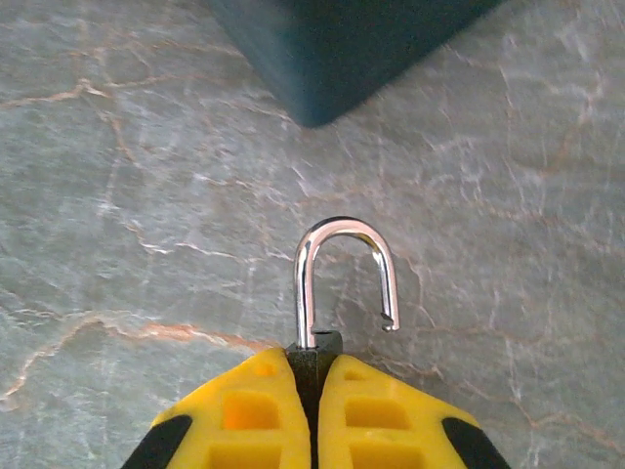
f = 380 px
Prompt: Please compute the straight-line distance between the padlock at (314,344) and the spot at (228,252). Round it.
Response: Just about 6 cm.

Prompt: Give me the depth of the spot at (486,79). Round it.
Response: It's roughly 14 cm from the lens.

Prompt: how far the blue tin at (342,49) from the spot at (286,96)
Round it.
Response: My estimate is 3 cm.

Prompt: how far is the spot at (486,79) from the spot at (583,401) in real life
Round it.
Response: Around 11 cm.

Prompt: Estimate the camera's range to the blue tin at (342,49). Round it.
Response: Roughly 10 cm.

